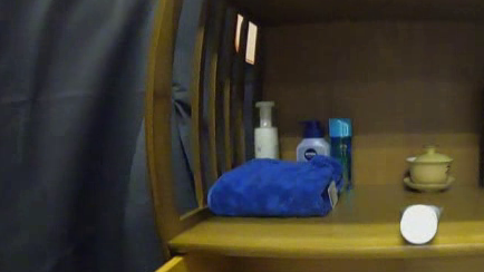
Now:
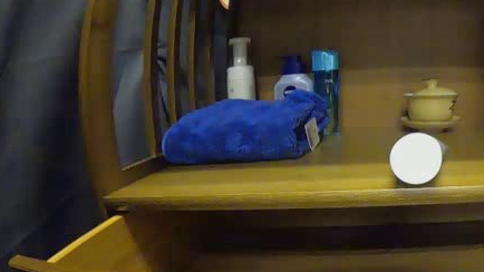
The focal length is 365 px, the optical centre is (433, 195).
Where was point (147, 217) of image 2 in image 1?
[201, 259]
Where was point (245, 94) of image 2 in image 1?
[271, 153]
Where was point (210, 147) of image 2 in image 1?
[252, 205]
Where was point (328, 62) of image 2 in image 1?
[343, 130]
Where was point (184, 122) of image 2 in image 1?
[226, 179]
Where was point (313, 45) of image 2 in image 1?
[330, 111]
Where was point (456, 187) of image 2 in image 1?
[449, 245]
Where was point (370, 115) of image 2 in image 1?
[378, 174]
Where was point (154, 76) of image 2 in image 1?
[199, 139]
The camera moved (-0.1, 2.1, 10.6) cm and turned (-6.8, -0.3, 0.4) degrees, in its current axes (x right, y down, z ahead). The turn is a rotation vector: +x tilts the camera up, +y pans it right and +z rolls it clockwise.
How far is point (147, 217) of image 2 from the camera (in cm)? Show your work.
Match in image 1: (201, 259)
Lens distortion: too large to triangulate
Estimated depth: about 28.7 cm
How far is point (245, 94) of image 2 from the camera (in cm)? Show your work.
Match in image 1: (271, 153)
Lens distortion: too large to triangulate
Estimated depth: about 51.3 cm
